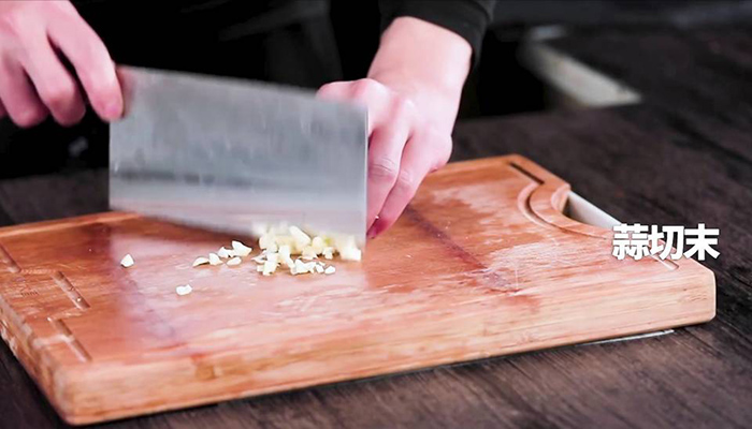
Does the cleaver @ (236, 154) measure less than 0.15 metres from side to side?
yes
